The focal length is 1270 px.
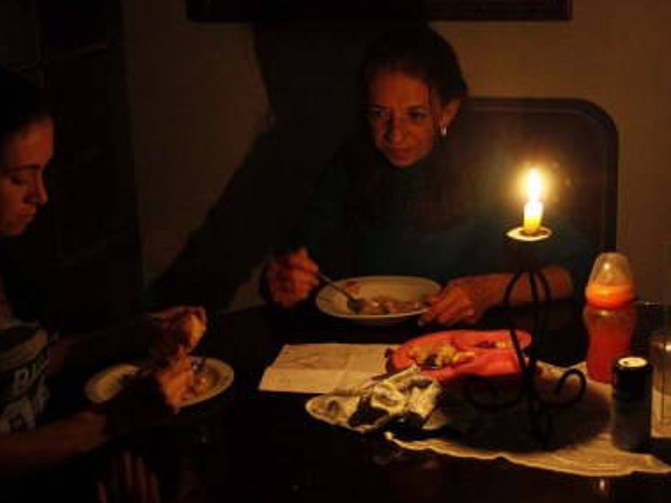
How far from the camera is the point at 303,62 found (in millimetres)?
3557

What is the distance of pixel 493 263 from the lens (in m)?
2.76

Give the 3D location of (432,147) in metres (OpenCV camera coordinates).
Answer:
(0.21, -0.23, 2.79)

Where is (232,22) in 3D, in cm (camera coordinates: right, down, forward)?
(-29, -65, 359)

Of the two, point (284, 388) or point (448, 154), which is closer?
point (284, 388)

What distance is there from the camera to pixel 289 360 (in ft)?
7.10

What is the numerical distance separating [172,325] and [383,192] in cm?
83

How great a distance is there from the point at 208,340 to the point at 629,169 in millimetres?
1484

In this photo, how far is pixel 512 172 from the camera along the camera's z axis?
2.82 meters

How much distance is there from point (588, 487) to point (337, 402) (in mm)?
431

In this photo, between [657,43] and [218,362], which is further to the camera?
[657,43]

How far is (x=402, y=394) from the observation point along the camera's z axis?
1928 mm

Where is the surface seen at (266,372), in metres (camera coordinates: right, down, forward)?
(-0.11, 0.20, 2.11)

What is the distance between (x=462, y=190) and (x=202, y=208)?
4.07 ft

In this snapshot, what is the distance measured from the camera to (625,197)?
336cm

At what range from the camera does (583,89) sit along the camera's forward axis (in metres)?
3.30

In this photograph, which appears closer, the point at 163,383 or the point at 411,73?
the point at 163,383

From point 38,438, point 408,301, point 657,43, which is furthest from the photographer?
point 657,43

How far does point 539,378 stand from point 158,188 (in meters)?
2.06

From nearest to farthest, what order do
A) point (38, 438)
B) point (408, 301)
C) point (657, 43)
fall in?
point (38, 438) → point (408, 301) → point (657, 43)

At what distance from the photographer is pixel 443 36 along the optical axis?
3381mm

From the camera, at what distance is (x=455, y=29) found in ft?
11.1

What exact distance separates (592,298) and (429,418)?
0.33 m
